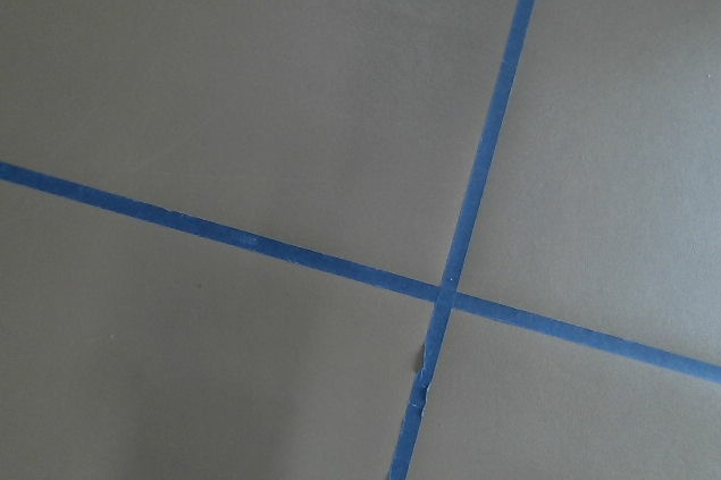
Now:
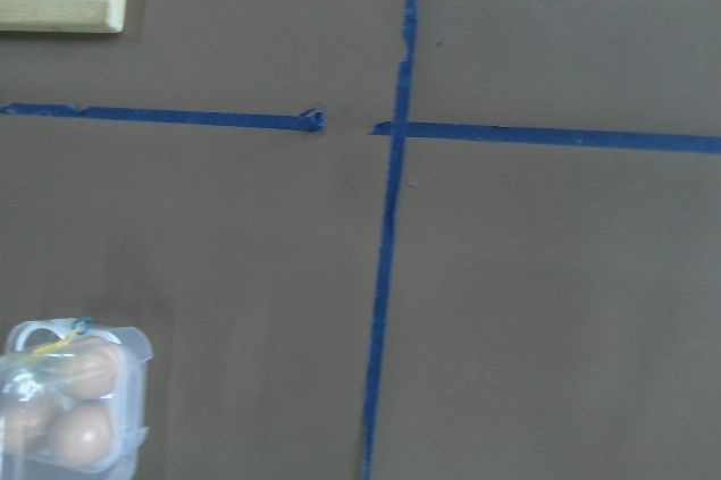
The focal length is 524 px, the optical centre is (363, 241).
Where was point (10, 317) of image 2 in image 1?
out of view
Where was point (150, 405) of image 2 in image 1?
out of view
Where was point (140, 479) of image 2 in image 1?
out of view
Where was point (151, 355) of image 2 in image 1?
out of view
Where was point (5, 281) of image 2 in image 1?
out of view
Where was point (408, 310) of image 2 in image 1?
out of view
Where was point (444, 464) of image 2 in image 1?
out of view
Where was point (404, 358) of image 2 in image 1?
out of view
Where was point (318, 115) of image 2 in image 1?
out of view
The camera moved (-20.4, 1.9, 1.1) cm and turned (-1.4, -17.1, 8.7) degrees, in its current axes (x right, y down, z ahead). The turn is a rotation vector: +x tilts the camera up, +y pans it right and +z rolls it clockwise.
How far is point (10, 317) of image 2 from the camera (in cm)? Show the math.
Match in image 1: out of view, so can't triangulate
Depth ~ 43.4 cm
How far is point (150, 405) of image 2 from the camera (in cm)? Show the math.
Match in image 1: out of view, so can't triangulate
Depth ~ 39.9 cm
